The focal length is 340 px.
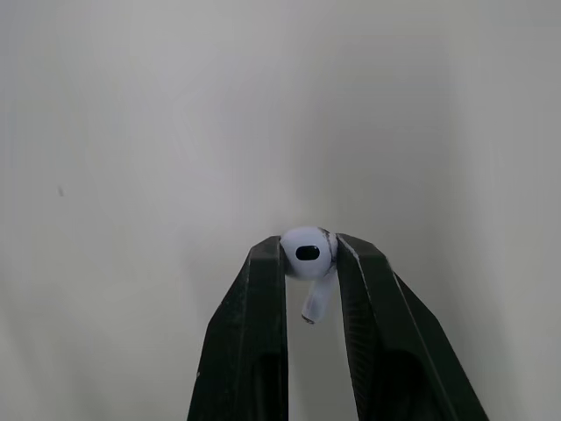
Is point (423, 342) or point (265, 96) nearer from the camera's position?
point (423, 342)

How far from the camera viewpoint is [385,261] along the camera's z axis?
7.7 centimetres

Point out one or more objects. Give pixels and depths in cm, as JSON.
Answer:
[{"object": "earbud", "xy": [305, 251], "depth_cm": 9.4}]

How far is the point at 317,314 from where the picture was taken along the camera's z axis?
0.326ft

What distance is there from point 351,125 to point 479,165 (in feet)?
0.132

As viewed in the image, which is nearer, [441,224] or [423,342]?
[423,342]

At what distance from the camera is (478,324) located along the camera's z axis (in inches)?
4.32

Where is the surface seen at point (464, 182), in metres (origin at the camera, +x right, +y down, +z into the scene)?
(0.055, -0.009, 0.103)

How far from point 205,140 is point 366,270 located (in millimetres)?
61

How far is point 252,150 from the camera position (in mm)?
103

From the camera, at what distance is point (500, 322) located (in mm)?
110

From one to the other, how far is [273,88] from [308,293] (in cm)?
6.1

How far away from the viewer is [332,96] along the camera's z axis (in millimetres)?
99

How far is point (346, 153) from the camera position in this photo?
0.334 feet

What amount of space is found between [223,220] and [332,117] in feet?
0.149

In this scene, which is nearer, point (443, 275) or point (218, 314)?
point (218, 314)

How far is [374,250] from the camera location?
8.3cm

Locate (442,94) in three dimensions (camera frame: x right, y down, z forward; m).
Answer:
(0.046, -0.034, 0.098)
